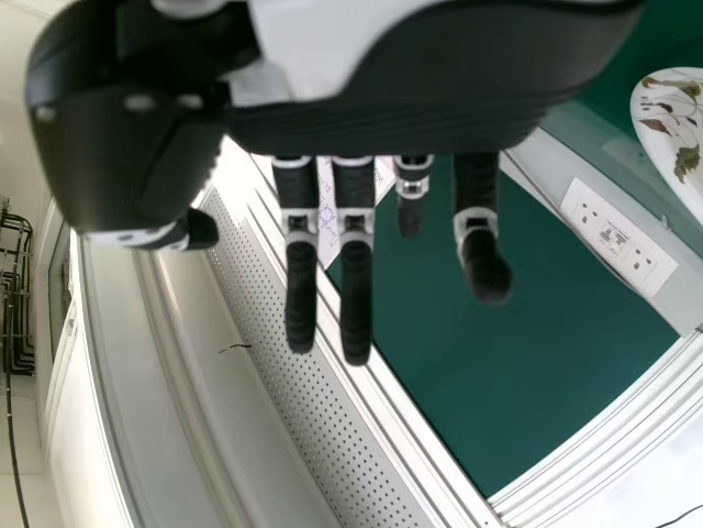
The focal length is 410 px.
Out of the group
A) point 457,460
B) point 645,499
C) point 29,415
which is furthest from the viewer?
point 29,415

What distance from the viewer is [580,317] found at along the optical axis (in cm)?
60.1

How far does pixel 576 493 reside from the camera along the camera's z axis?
0.563 meters

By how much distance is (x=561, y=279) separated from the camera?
625mm

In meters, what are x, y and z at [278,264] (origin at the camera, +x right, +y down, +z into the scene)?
(-0.248, 0.014, 0.966)

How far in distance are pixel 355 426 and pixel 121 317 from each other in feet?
1.775

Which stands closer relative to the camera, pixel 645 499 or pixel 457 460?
pixel 645 499

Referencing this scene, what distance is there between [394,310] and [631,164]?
1.604ft

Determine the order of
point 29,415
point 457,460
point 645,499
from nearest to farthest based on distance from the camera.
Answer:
point 645,499 < point 457,460 < point 29,415

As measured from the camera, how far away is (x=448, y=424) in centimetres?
70.0

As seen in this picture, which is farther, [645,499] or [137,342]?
[137,342]

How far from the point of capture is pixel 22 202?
79.48 inches

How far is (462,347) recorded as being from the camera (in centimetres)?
70.6

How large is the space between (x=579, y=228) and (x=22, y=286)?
121.94 inches

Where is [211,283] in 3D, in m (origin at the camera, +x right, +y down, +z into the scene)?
(-0.469, 0.068, 1.076)

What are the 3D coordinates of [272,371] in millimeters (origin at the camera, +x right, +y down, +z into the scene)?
(-260, 269, 940)

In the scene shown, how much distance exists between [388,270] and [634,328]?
0.458m

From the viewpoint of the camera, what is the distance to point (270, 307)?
0.967 m

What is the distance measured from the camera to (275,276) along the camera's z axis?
0.968 m

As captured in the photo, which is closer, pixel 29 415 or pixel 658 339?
pixel 658 339

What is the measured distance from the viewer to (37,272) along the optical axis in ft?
6.097

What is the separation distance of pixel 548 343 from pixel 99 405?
0.761 metres

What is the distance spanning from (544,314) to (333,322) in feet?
1.418
